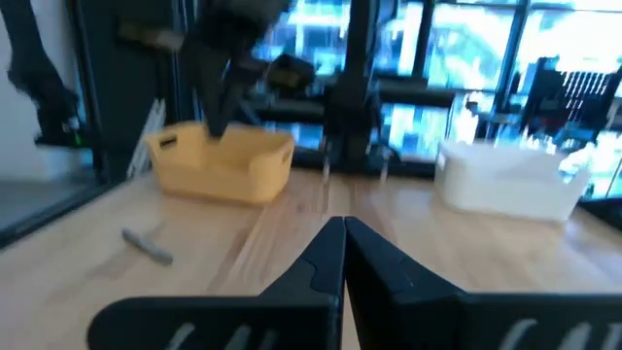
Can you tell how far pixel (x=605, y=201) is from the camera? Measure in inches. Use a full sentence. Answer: The camera sees pixel (x=605, y=201) at a depth of 18.7 inches.
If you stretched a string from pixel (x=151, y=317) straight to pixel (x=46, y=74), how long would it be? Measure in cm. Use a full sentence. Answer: The distance of pixel (x=151, y=317) from pixel (x=46, y=74) is about 78.4 centimeters.
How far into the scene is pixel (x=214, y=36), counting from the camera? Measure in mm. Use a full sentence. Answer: Pixel (x=214, y=36) appears at a camera distance of 264 millimeters.
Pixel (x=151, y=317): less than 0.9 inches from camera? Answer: No.
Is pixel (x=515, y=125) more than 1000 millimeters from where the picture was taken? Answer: Yes.
